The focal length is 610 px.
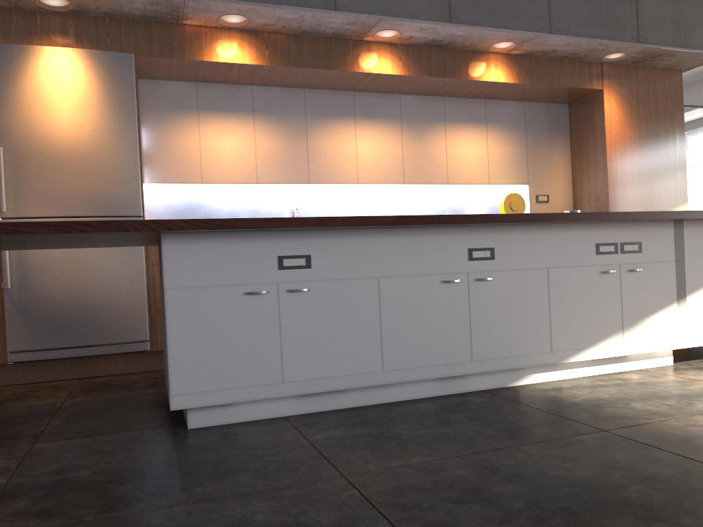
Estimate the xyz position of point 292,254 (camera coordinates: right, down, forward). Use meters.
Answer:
(-0.41, -0.11, 2.95)

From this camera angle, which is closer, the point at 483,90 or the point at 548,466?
the point at 548,466

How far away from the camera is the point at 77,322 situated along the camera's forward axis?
4455mm

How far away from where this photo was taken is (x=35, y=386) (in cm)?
427

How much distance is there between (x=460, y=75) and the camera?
5665mm

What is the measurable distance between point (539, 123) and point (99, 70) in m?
4.37

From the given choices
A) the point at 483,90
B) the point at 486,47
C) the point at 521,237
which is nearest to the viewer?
the point at 521,237

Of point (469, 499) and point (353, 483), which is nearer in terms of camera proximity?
point (469, 499)

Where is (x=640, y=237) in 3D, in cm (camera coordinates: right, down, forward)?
(160, -24, 370)

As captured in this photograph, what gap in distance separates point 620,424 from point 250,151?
13.4 feet

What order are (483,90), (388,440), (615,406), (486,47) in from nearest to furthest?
(388,440)
(615,406)
(486,47)
(483,90)

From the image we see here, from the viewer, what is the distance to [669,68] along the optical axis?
21.5 ft

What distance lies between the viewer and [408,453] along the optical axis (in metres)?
2.29

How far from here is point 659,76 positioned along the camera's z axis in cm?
649

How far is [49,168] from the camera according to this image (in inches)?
173

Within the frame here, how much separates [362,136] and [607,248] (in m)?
2.99

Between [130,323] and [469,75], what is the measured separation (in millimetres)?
3703

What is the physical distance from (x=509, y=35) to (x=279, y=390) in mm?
3986

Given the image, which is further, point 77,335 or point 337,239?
point 77,335

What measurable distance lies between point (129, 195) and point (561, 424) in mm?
3568

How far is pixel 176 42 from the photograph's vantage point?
4780mm

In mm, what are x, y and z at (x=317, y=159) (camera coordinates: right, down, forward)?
(-566, -1107, 5738)

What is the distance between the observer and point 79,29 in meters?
4.54
